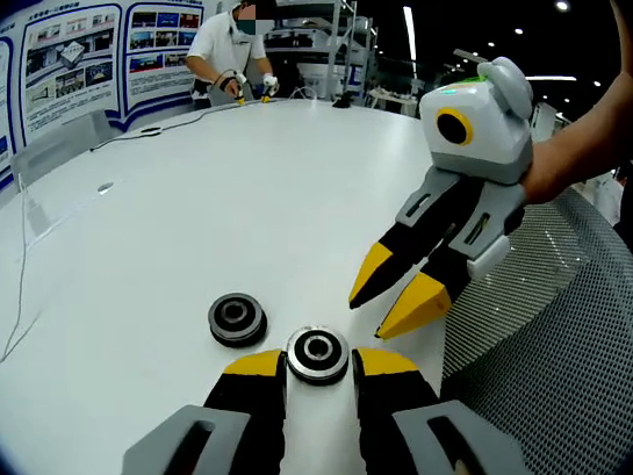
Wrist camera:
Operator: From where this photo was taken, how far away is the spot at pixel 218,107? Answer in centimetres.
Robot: Looks like 116.8 cm.
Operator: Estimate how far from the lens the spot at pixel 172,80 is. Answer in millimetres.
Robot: The camera is 1777 mm from the spot at pixel 172,80.
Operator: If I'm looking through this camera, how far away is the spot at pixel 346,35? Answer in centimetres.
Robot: The spot at pixel 346,35 sits about 218.5 cm away.
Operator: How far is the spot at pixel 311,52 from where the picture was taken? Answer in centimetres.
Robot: It's about 195.5 cm away.
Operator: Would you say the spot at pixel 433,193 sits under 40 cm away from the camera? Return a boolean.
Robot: true
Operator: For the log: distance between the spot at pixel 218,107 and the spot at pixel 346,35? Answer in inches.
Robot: Straight line: 85.0 in.
